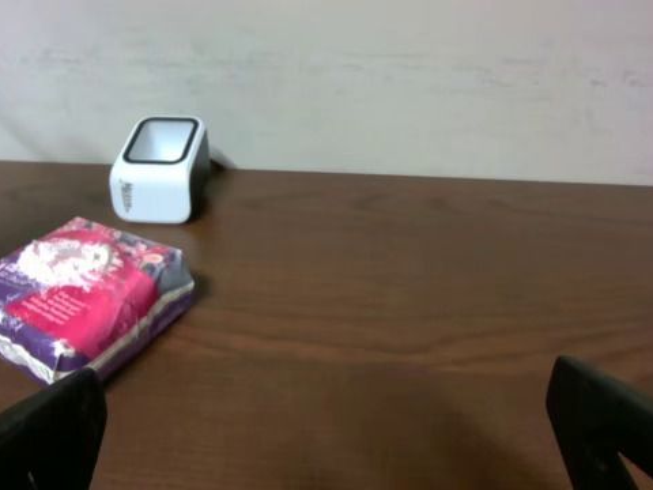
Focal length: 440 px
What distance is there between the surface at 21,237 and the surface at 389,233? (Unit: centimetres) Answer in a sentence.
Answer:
Between the surface at 21,237 and the surface at 389,233, the distance is 38.2 centimeters.
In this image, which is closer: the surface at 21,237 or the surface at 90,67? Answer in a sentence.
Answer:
Measured from the camera, the closer of the surface at 21,237 and the surface at 90,67 is the surface at 21,237.
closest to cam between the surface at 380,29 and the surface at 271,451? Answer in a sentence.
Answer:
Between the surface at 380,29 and the surface at 271,451, the one closer to the camera is the surface at 271,451.
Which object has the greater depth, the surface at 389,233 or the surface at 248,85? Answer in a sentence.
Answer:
Of the pair the surface at 389,233 and the surface at 248,85, the one farther out is the surface at 248,85.
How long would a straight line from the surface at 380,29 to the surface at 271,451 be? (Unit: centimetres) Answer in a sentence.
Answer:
The distance from the surface at 380,29 to the surface at 271,451 is 43.9 centimeters.
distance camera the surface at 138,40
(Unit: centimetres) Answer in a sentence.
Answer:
The range from the camera to the surface at 138,40 is 51.8 centimeters.
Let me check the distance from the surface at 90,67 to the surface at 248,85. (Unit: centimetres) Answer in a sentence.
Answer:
Taking depth into account, the surface at 90,67 and the surface at 248,85 are 20.1 centimeters apart.
